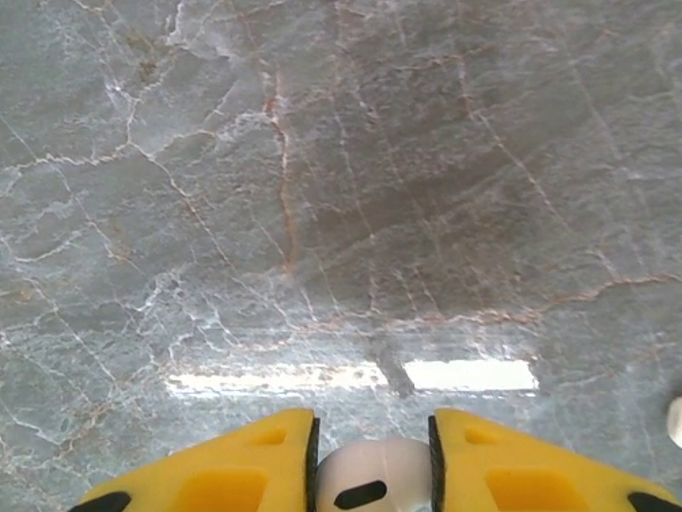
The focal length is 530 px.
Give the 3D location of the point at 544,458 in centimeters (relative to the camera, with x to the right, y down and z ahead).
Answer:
(2.8, 2.7, 7.1)

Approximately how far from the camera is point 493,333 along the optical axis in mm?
117

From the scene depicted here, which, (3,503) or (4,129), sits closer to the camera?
(4,129)

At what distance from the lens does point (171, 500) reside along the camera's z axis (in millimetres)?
66

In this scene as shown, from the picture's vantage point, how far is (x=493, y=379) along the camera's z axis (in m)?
0.120

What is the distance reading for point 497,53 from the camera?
99 millimetres

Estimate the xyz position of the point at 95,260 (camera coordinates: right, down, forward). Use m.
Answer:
(-0.056, 0.001, 0.126)

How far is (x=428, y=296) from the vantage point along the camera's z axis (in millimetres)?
116

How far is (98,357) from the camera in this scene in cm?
13.4

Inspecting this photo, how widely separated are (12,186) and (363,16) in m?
0.087

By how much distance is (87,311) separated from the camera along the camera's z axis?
13.1cm

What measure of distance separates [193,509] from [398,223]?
6.5 centimetres

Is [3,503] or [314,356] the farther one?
[3,503]

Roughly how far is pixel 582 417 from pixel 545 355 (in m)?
0.019

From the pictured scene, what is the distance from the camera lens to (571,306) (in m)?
0.112

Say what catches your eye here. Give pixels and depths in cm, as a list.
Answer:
- white earbud (368,486): 8.3 cm

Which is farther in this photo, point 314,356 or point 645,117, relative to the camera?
point 314,356

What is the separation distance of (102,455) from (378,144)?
10.8 centimetres
